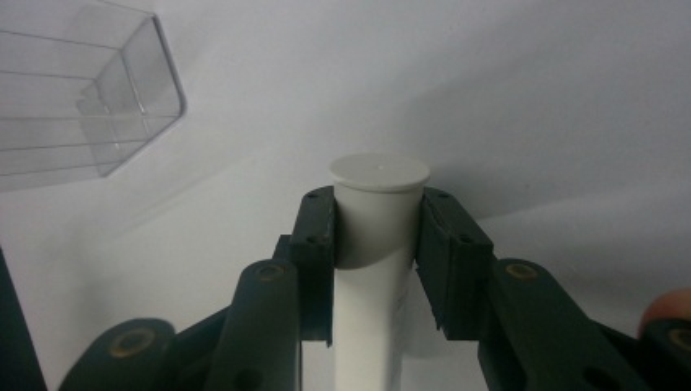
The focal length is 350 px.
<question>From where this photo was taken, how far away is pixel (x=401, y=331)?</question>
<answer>Pixel (x=401, y=331) sits about 0.111m away.</answer>
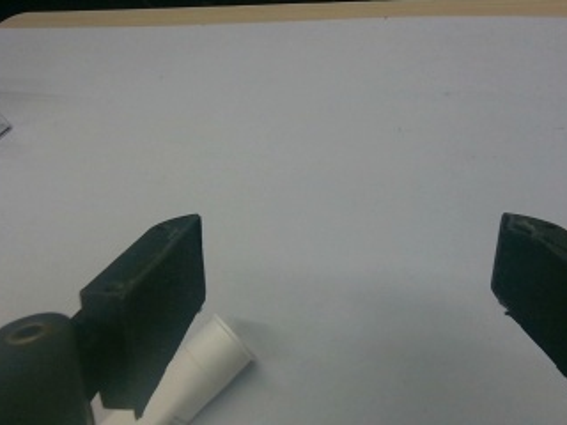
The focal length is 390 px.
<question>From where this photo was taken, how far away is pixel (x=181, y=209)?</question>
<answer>Pixel (x=181, y=209) sits about 0.246m away.</answer>
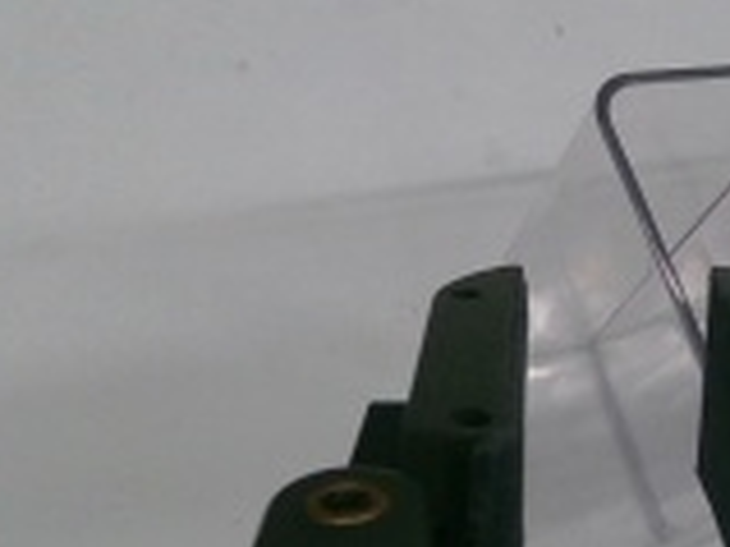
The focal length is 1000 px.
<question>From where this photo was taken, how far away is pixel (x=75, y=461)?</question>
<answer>Pixel (x=75, y=461) sits about 0.198m away.</answer>
